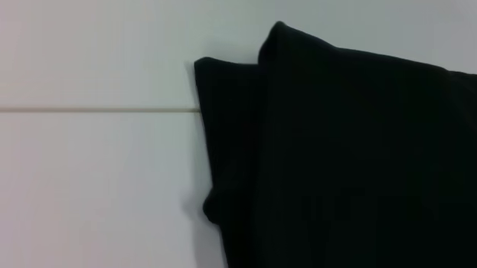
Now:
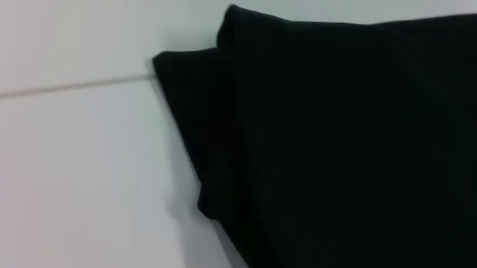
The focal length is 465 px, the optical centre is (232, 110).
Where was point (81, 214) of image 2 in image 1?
[108, 246]
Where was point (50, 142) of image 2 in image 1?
[89, 164]
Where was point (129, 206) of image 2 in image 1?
[160, 245]
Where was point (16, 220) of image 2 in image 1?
[39, 242]
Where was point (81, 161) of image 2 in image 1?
[117, 189]
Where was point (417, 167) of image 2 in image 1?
out of view
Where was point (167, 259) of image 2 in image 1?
out of view
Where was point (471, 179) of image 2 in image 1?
out of view
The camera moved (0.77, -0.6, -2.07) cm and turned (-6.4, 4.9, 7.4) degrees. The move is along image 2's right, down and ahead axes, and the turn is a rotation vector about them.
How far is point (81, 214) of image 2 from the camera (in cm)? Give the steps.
In image 1: (108, 246)
Lens distortion: small
Without the rotation = (108, 246) rotated by (6.4, -4.9, -7.4) degrees = (84, 211)
Shift in x = 84 - 81 = 3 px, too small to triangulate
Estimated depth ≈ 23.8 cm
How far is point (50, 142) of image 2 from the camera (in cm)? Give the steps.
In image 1: (89, 164)
Lens distortion: small
Without the rotation = (89, 164) rotated by (6.4, -4.9, -7.4) degrees = (51, 134)
Shift in y = 134 - 142 = -8 px, too small to triangulate
Estimated depth ≈ 26.3 cm
